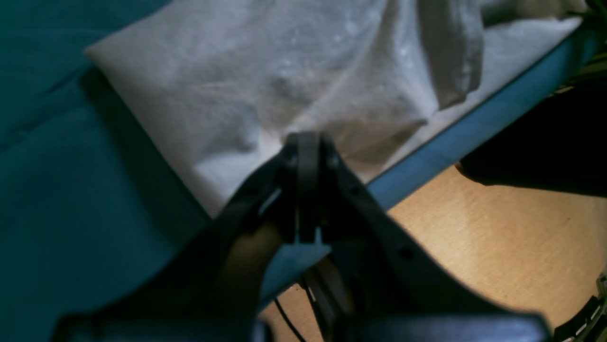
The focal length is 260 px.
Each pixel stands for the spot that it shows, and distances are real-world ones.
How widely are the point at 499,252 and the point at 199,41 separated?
137.8cm

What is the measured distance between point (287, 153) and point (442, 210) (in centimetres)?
111.8

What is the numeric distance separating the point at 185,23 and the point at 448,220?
1157 millimetres

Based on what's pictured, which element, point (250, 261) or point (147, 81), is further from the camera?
point (147, 81)

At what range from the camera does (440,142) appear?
7.58 inches

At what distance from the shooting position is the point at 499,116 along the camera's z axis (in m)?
0.201

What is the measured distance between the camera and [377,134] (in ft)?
0.513

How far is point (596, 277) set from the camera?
1.223 m

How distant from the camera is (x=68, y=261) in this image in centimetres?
15.0

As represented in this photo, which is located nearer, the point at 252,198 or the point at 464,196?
the point at 252,198

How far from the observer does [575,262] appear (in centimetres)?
119.2

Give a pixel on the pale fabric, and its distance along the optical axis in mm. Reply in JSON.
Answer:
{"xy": [284, 71], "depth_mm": 139}

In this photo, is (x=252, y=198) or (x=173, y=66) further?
(x=173, y=66)

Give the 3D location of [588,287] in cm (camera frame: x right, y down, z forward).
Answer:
(135.9, 54.9, 121.6)

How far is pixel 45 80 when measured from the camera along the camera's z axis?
145 millimetres

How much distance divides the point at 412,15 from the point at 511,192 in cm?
127.3

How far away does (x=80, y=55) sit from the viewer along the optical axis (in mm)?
147

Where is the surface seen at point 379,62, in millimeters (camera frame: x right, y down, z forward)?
(41, -64, 148)
